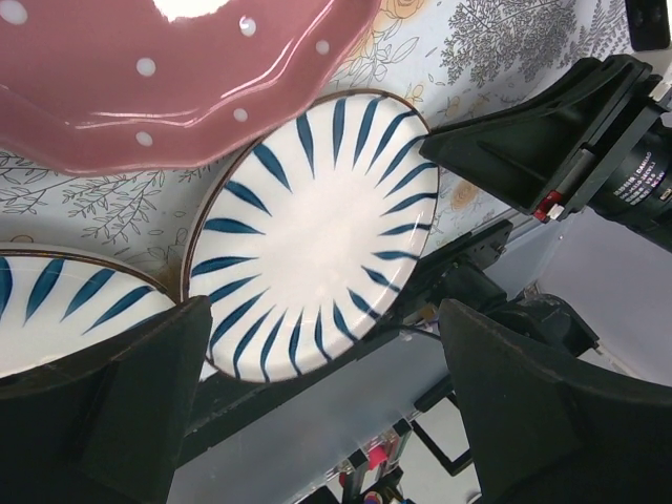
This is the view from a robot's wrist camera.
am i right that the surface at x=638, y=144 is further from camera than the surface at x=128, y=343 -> yes
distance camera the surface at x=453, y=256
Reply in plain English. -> Approximately 0.432 m.
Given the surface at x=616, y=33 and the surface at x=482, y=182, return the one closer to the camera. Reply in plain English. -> The surface at x=482, y=182 is closer.
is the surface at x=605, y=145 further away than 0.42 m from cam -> no
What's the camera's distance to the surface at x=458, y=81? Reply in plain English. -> Its depth is about 0.274 m.
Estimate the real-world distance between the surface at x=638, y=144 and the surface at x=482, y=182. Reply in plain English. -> Just about 0.089 m.
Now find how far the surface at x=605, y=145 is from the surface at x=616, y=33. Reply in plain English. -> Roughly 0.186 m in a straight line.
